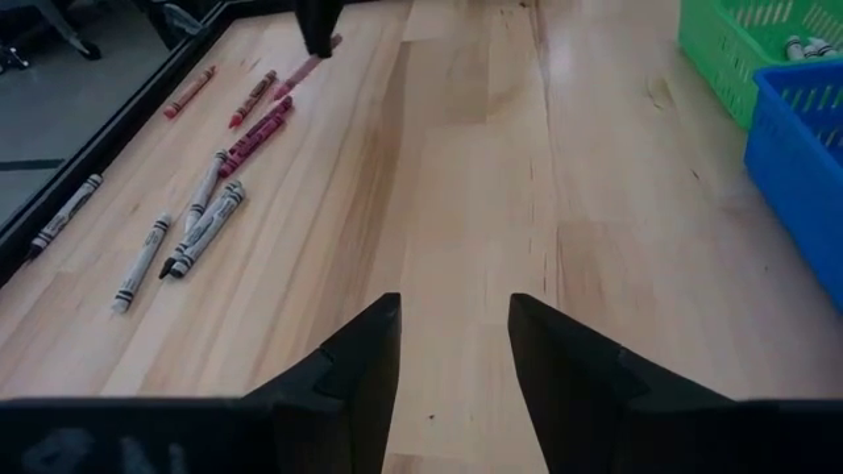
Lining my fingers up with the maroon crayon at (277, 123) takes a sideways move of 141 mm to the left.
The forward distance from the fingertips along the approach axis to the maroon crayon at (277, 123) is 291 mm.
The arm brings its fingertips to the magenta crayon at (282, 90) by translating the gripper 151 mm to the left, 52 mm up and 345 mm forward.
